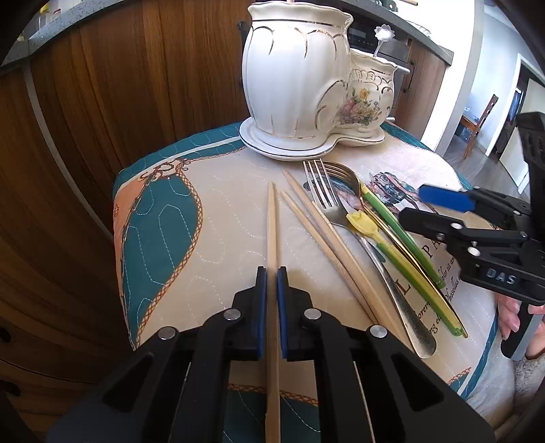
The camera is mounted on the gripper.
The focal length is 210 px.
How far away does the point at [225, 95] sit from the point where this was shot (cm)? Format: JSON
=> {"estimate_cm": 38.3}
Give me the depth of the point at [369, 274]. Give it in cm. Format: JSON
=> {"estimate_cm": 13.2}
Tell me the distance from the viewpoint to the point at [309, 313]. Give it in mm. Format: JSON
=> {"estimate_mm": 77}
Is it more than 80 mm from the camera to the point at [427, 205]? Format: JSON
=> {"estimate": true}
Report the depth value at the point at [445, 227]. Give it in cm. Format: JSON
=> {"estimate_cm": 10.3}
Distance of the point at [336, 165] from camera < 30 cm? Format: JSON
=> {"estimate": true}
